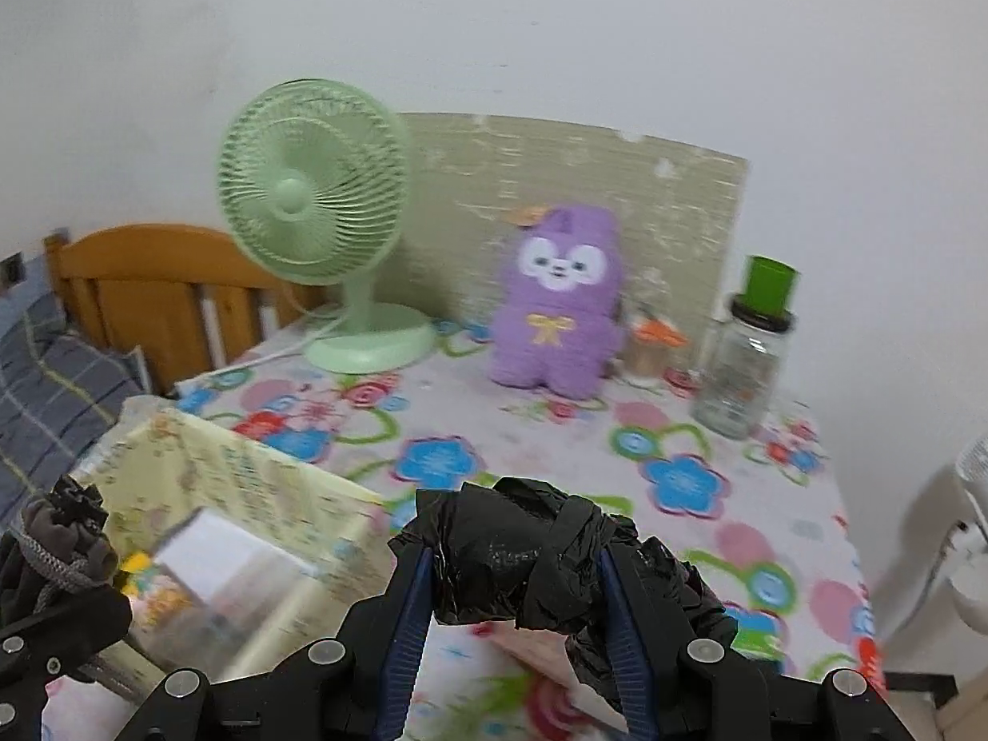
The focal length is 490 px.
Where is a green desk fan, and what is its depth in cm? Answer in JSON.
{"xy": [316, 154], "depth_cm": 35.8}
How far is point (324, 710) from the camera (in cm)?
6.3
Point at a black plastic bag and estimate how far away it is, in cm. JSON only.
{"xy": [519, 547], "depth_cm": 11.2}
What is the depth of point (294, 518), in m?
0.278
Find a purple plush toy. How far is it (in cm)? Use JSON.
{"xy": [555, 334], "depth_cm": 49.8}
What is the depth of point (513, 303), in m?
0.515
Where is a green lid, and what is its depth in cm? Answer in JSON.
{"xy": [768, 280], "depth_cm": 40.6}
